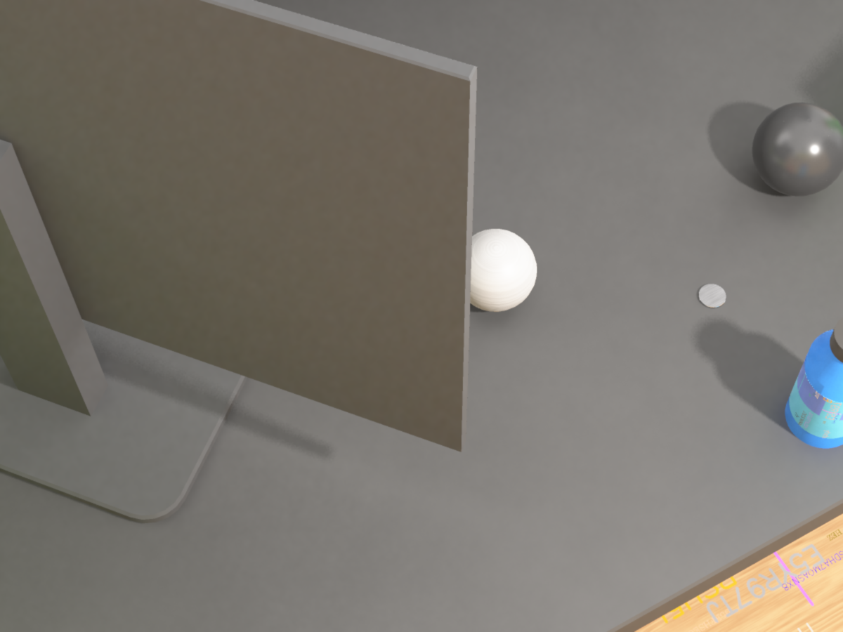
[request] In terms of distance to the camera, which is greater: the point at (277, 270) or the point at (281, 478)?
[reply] the point at (281, 478)
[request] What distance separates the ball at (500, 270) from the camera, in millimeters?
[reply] approx. 1029 mm
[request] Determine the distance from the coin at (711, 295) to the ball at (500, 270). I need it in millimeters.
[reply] approx. 158 mm
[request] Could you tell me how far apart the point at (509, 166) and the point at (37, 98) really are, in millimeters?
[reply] approx. 456 mm
